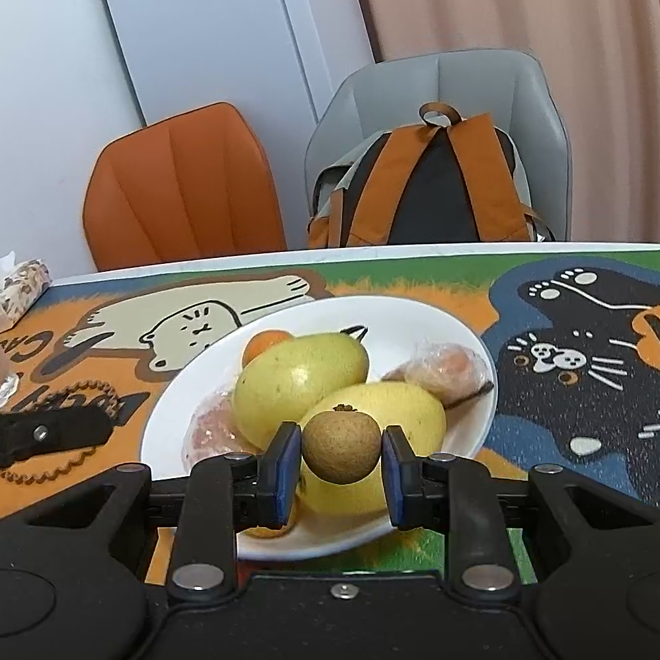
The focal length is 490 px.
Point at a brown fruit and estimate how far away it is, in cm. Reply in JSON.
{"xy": [342, 439], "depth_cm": 13.1}
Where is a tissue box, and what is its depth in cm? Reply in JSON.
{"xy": [4, 305], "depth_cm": 58.8}
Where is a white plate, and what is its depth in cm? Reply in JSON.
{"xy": [397, 325], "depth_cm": 32.3}
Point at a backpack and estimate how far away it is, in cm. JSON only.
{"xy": [427, 182], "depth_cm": 69.8}
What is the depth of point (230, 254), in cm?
113.7
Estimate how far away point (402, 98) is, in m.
0.809
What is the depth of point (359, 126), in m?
0.833
